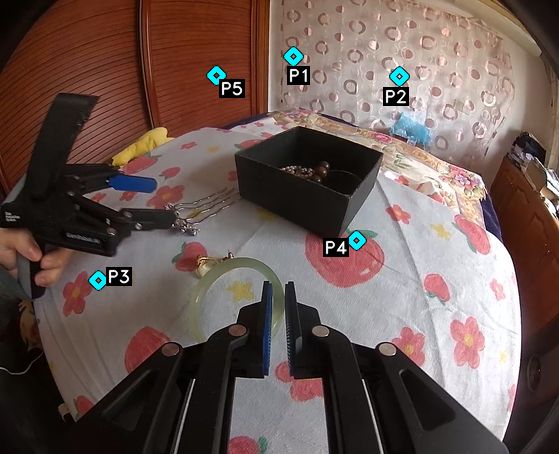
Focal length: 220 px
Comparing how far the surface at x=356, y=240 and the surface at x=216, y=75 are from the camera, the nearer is the surface at x=356, y=240.
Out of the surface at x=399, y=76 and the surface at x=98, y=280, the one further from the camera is the surface at x=399, y=76.
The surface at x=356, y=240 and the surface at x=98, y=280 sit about 268 mm from each other.
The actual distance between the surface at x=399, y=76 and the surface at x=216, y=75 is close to 1490 mm.
